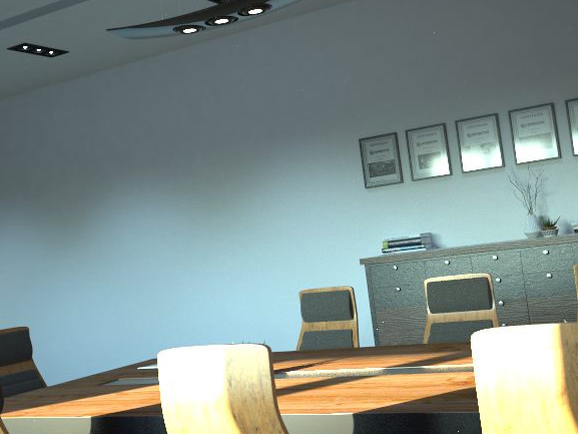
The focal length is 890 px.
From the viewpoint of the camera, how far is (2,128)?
1092 centimetres

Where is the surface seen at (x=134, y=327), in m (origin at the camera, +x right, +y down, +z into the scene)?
(-1.76, 1.26, 10.01)

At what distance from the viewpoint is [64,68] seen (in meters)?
9.80

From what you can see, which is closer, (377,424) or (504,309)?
(377,424)

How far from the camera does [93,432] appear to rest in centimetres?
359

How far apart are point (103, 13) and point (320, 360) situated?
4605 millimetres

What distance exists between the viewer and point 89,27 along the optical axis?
8.32 m

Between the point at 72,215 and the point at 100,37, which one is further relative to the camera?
the point at 72,215

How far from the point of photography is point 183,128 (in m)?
9.63

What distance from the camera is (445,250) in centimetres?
752

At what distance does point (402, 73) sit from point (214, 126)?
2.14m

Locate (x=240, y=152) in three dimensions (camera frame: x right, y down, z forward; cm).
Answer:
(-51, -67, 931)

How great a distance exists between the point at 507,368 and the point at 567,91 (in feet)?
19.8

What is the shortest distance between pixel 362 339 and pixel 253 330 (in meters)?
1.22

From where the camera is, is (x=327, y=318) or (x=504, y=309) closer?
(x=327, y=318)

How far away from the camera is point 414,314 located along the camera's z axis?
7.69 meters

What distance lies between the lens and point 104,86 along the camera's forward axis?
10.1m

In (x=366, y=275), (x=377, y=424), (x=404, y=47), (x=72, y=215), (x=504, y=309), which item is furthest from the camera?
(x=72, y=215)

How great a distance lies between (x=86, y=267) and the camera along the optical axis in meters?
10.3

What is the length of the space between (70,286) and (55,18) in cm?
371

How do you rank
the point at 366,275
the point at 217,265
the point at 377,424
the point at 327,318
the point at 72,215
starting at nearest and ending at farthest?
the point at 377,424 → the point at 327,318 → the point at 366,275 → the point at 217,265 → the point at 72,215

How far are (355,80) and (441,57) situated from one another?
0.87 meters

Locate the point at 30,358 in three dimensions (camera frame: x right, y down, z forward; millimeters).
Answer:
(-1550, 848, 5230)
